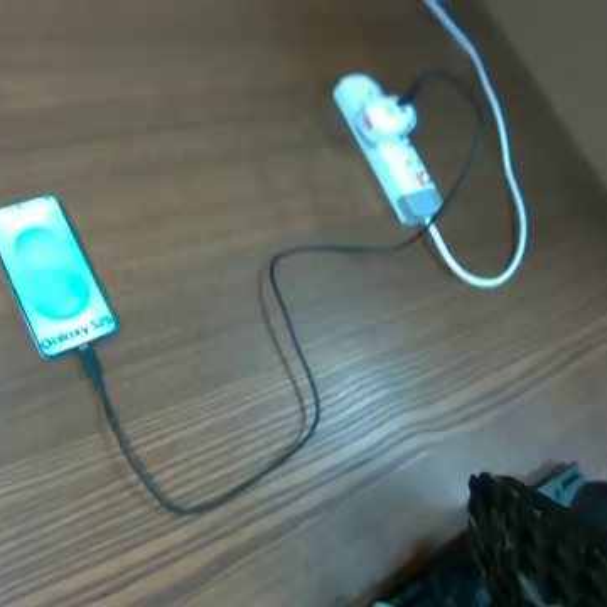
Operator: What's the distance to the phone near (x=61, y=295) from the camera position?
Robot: 47.6 cm
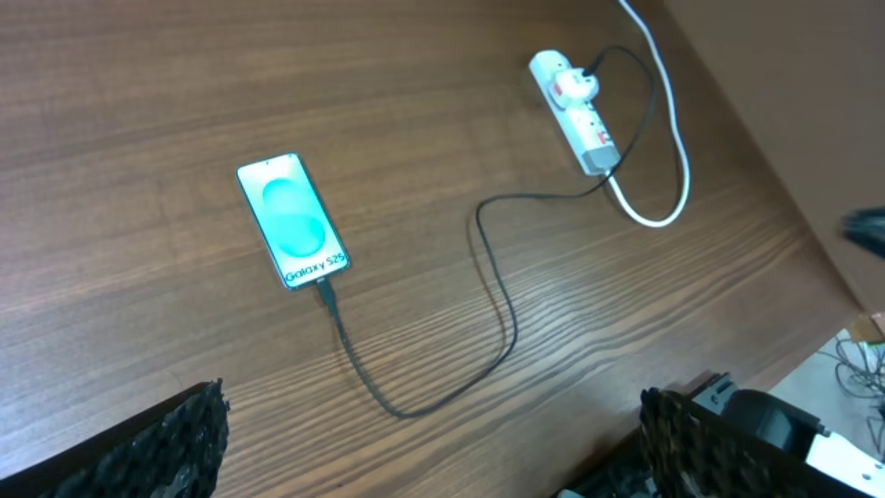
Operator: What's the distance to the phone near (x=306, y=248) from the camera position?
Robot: 46.4 cm
